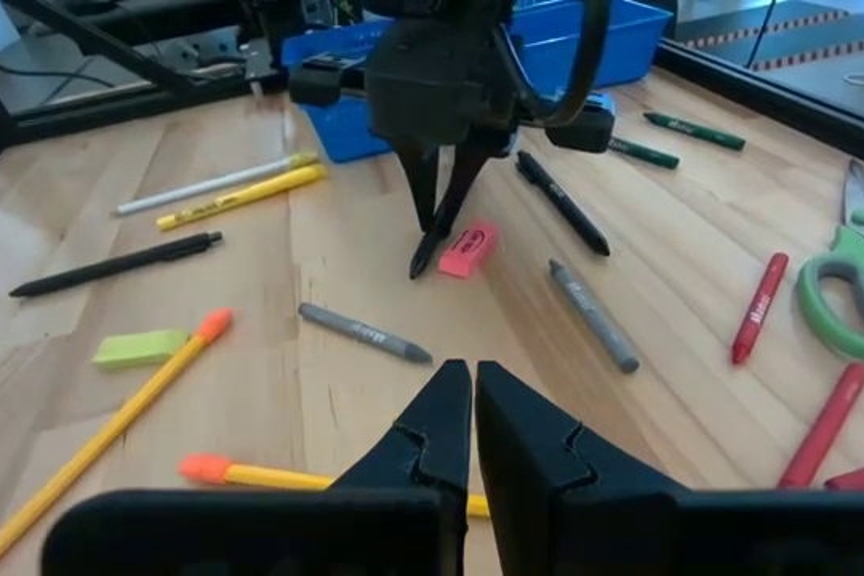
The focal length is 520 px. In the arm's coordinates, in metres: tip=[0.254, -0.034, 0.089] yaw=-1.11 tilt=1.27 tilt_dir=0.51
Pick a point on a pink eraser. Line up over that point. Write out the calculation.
Pink eraser: at (460, 258)
Going straight down, the gripper lands: below the picture
Gap right in the picture ≈ -0.005 m
Gap up in the picture ≈ 0.186 m
Picture right, in the arm's axes = (cos(yaw), sin(yaw)) = (cos(-1.11), sin(-1.11)) = (0.445, -0.896)
Picture up, in the arm's axes = (-sin(yaw), cos(yaw)) = (0.896, 0.445)
Move = gap right × picture right + gap up × picture up = -0.005 × (0.445, -0.896) + 0.186 × (0.896, 0.445) = (0.164, 0.087) m
Goal = tip + move = (0.254, -0.034) + (0.164, 0.087) = (0.418, 0.053) m
Distance to move = √(0.164² + 0.087²) = 0.186 m
Lined up to begin with (within 0.02 m)? 0.186 ≥ 0.02, so no
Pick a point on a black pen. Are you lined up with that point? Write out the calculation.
Black pen: at (528, 167)
Going straight down, the gripper lands: below the picture
Gap right in the picture ≈ 0.052 m
Gap up in the picture ≈ 0.287 m
Picture right, in the arm's axes = (cos(yaw), sin(yaw)) = (cos(-1.11), sin(-1.11)) = (0.445, -0.896)
Picture up, in the arm's axes = (-sin(yaw), cos(yaw)) = (0.896, 0.445)
Move = gap right × picture right + gap up × picture up = 0.052 × (0.445, -0.896) + 0.287 × (0.896, 0.445) = (0.280, 0.081) m
Goal = tip + move = (0.254, -0.034) + (0.280, 0.081) = (0.534, 0.047) m
Distance to move = √(0.280² + 0.081²) = 0.291 m
Lined up (within 0.02 m)? 0.291 ≥ 0.02, so no
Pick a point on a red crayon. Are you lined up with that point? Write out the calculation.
Red crayon: at (752, 322)
Going straight down, the gripper lands: below the picture
Gap right in the picture ≈ 0.131 m
Gap up in the picture ≈ 0.109 m
Picture right, in the arm's axes = (cos(yaw), sin(yaw)) = (cos(-1.11), sin(-1.11)) = (0.445, -0.896)
Picture up, in the arm's axes = (-sin(yaw), cos(yaw)) = (0.896, 0.445)
Move = gap right × picture right + gap up × picture up = 0.131 × (0.445, -0.896) + 0.109 × (0.896, 0.445) = (0.156, -0.069) m
Goal = tip + move = (0.254, -0.034) + (0.156, -0.069) = (0.410, -0.103) m
Distance to move = √(0.156² + (-0.069)²) = 0.171 m
Lined up (within 0.02 m)? 0.171 ≥ 0.02, so no
